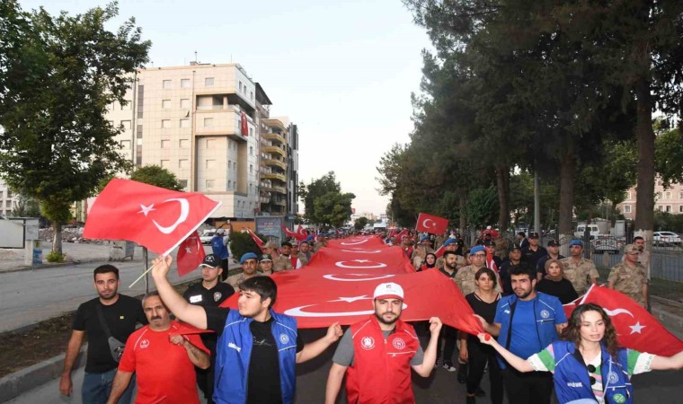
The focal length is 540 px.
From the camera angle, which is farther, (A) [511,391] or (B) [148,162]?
(B) [148,162]

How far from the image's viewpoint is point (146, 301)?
397 centimetres

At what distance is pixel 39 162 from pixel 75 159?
1.08 meters

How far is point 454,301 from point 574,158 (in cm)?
1595

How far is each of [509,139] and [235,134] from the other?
179 ft

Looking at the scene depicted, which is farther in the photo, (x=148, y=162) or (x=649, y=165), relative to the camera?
(x=148, y=162)

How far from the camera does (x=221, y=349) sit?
3580 millimetres

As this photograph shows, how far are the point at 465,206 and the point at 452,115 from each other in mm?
20837

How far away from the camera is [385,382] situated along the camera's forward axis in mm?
3500

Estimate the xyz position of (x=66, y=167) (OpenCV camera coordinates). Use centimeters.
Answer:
(-929, -117, 1828)

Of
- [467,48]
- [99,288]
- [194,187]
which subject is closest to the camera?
[99,288]

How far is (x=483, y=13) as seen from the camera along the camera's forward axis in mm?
17609

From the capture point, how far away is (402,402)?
3547mm

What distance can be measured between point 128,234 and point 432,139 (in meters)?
23.3

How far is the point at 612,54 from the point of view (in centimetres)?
1416

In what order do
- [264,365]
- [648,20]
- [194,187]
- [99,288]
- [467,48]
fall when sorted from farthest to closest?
[194,187] > [467,48] > [648,20] > [99,288] > [264,365]

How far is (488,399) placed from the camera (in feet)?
20.3

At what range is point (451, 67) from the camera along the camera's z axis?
73.9 feet

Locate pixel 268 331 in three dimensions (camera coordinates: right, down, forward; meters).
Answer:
(-0.48, 0.85, 3.55)

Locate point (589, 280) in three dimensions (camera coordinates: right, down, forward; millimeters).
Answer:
(3717, 1181, 8141)

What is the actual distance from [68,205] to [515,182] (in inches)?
1899

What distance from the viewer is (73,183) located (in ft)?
68.2

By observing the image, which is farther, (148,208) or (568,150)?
(568,150)
